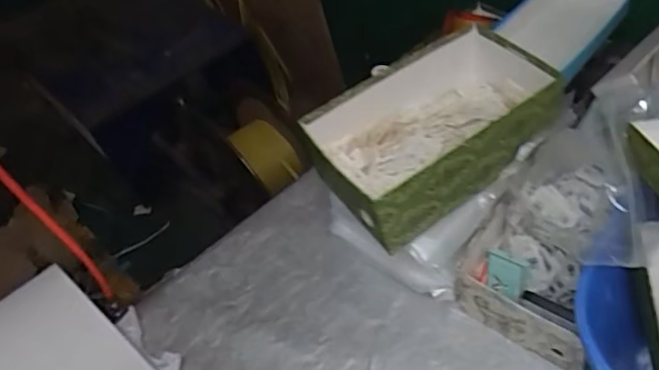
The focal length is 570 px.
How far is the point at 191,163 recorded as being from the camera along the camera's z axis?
191.0 centimetres

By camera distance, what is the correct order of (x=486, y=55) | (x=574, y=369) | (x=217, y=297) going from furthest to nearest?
1. (x=217, y=297)
2. (x=486, y=55)
3. (x=574, y=369)

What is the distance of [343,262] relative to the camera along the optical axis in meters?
0.893

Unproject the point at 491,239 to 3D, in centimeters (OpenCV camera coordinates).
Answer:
(23.3, 7.8, 79.5)

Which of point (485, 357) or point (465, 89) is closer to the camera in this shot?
point (485, 357)

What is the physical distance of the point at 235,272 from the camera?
0.946m

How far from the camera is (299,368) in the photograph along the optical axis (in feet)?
2.643

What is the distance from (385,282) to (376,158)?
0.191 m

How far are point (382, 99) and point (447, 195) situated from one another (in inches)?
8.66

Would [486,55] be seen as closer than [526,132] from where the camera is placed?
No

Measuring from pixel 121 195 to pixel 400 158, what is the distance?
1.593m

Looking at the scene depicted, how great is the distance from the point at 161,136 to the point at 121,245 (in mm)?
426

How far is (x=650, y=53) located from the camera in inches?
29.87

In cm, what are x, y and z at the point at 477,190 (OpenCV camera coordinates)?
(19.2, 0.8, 71.4)

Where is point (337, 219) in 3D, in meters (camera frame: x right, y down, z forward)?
(0.017, 0.051, 0.885)

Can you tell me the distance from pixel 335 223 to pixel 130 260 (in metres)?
1.387

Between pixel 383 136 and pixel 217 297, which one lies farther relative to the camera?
pixel 217 297

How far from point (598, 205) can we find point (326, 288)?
0.414 m

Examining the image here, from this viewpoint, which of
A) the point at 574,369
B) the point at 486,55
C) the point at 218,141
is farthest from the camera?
the point at 218,141

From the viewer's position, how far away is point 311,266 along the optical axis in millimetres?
911

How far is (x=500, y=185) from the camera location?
730mm

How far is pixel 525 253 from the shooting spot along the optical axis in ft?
2.340

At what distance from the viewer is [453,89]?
0.848 m
